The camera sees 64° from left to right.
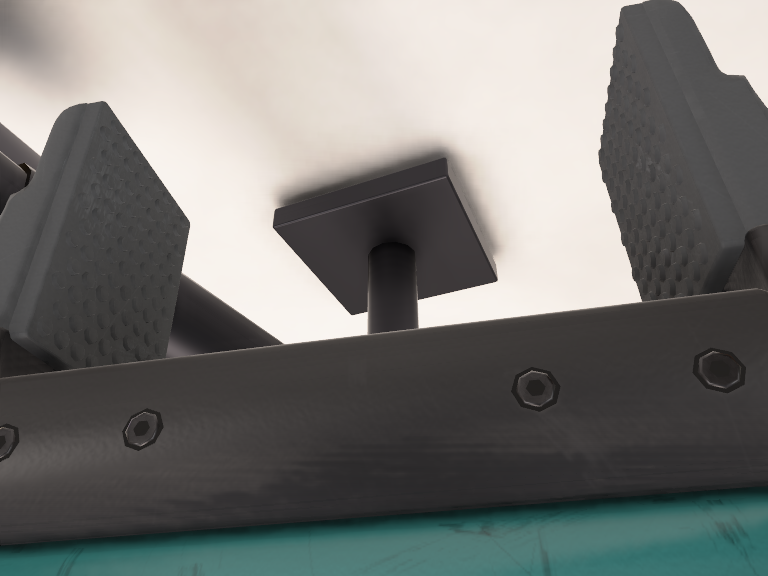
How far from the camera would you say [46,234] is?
0.100 meters

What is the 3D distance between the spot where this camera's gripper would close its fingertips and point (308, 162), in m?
0.300

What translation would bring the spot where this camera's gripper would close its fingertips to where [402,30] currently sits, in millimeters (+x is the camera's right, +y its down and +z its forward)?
(13, -109, 210)

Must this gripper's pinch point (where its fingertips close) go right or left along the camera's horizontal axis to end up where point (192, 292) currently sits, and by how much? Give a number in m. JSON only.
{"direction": "left", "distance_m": 0.069}

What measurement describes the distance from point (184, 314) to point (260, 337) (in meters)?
0.043

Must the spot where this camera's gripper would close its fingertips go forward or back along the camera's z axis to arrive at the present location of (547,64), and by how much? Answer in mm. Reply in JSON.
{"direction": "forward", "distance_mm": 229}

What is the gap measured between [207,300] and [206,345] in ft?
0.057

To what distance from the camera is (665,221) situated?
3.74 inches

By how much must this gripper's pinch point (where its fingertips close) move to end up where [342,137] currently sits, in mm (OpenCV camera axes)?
(-24, -65, 273)

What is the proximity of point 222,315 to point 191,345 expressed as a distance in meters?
0.018

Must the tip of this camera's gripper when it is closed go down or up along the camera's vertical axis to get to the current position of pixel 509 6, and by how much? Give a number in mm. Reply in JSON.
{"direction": "up", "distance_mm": 117}

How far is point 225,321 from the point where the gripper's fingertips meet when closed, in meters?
0.138

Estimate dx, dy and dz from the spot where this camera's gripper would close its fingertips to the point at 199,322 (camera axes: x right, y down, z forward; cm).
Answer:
(-6.6, 4.5, 10.5)

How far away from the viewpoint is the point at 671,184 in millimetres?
91

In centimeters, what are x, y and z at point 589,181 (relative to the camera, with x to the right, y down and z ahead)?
(14.5, -7.5, 43.6)

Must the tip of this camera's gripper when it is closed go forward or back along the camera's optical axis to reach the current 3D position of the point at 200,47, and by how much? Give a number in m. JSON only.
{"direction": "forward", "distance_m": 0.218}

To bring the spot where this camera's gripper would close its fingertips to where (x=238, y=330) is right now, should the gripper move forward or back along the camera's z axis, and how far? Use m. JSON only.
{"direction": "forward", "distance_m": 0.121}

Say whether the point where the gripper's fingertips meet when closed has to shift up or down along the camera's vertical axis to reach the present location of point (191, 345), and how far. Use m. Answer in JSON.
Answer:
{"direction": "down", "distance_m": 0.054}

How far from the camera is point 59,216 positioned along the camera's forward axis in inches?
4.02

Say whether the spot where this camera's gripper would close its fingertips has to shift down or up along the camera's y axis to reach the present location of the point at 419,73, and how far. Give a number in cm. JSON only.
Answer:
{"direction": "up", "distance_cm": 9.3}
